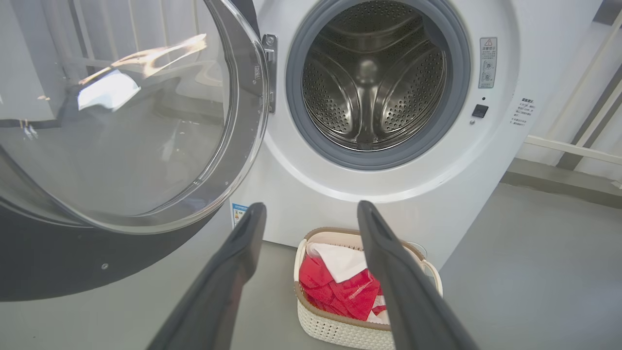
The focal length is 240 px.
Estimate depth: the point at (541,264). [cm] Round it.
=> It's about 85 cm away.
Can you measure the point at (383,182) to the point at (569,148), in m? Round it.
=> About 1.31 m.
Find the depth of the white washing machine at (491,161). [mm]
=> Depth: 449 mm.
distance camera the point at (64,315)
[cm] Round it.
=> 43 cm from the camera.
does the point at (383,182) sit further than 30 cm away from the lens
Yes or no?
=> yes
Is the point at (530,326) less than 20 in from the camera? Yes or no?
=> no
